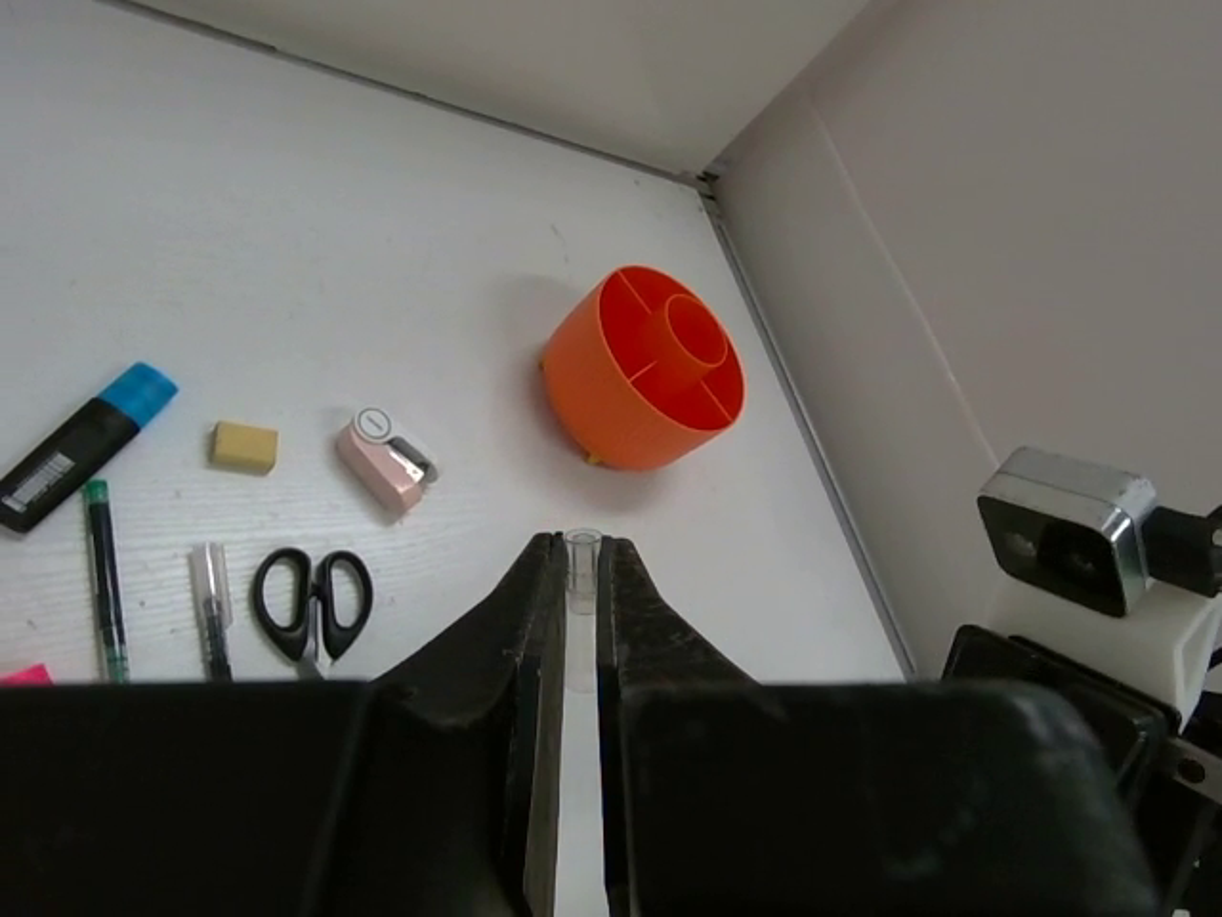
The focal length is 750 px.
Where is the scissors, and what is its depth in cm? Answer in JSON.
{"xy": [294, 639], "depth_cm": 39.8}
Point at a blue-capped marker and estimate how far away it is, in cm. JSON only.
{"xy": [86, 440], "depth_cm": 36.7}
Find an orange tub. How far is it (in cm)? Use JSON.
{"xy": [642, 371], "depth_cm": 53.6}
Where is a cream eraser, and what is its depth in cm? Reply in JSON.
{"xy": [243, 447], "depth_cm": 41.7}
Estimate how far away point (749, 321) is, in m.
0.854
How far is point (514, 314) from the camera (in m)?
0.618
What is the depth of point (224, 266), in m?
0.472
